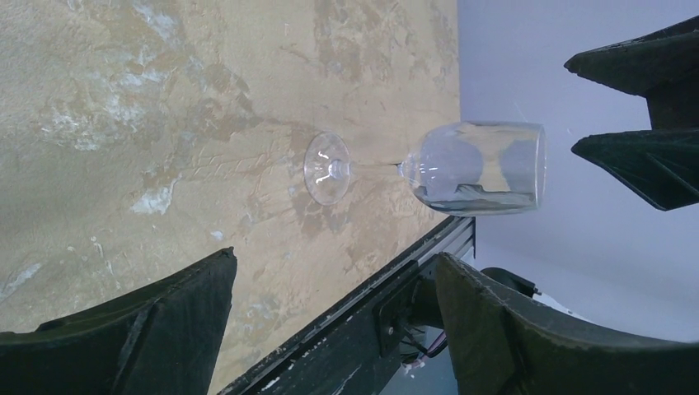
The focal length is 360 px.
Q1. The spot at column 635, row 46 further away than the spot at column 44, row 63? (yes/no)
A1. Yes

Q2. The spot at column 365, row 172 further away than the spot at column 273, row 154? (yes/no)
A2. Yes

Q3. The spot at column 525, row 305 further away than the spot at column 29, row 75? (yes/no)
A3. No

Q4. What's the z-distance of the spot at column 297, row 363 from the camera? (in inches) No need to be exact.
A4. 12 in

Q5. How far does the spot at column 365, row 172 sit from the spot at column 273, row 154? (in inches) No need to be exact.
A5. 5 in

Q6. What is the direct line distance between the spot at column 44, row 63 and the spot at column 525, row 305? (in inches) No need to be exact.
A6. 9 in

